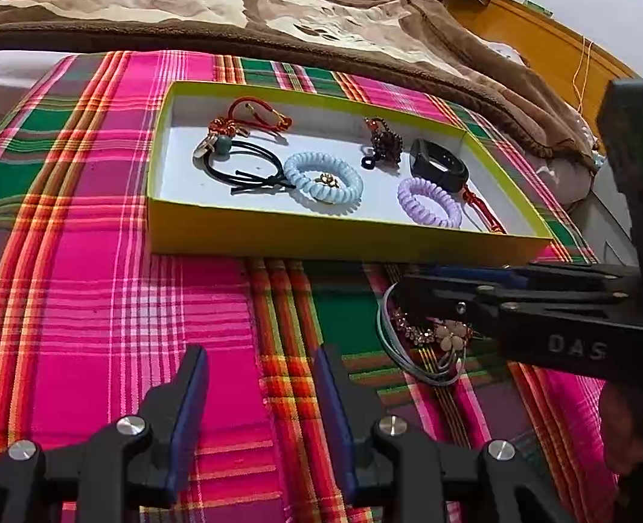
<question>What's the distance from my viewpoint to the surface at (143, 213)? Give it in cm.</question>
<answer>18 cm or so.</answer>
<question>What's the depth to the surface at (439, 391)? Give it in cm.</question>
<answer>The depth is 17 cm.</answer>
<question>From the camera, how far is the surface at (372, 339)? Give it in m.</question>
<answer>0.18 m or so.</answer>
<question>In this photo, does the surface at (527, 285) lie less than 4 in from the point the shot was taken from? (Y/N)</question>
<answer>N.</answer>
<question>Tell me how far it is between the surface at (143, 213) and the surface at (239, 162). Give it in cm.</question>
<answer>Straight line: 8 cm.</answer>
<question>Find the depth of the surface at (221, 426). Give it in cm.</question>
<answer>The depth is 13 cm.</answer>
